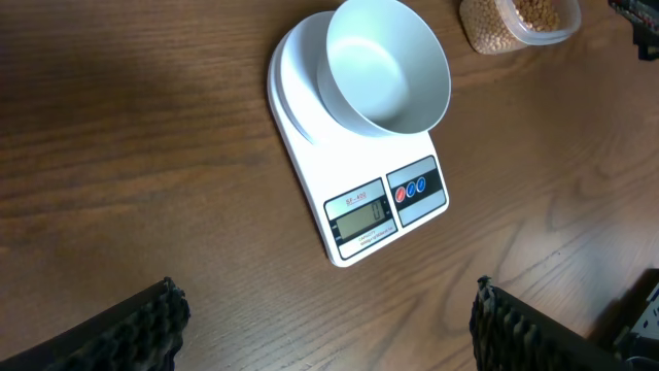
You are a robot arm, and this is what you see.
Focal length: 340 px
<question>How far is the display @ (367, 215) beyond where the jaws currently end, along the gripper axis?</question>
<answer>Approx. 19.5 cm.</answer>
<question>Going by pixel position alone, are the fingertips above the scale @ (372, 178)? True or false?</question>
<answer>False.</answer>
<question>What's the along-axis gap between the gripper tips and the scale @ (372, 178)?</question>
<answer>Approx. 21.4 cm.</answer>
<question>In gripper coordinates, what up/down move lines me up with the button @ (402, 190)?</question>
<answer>7.7 cm down.</answer>
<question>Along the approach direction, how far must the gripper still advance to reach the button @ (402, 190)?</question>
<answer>Approx. 22.5 cm.</answer>
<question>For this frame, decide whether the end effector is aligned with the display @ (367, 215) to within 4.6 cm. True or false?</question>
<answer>False.</answer>
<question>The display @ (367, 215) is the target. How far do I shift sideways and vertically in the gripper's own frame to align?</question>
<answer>3.2 cm to the right; 8.9 cm down.</answer>
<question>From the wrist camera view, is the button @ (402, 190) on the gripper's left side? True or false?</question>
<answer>False.</answer>
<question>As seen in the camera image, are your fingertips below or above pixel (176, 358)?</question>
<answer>Above.</answer>
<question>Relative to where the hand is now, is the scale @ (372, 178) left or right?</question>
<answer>Right.</answer>
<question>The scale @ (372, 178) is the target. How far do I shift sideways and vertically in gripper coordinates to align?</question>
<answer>3.8 cm to the right; 6.0 cm down.</answer>
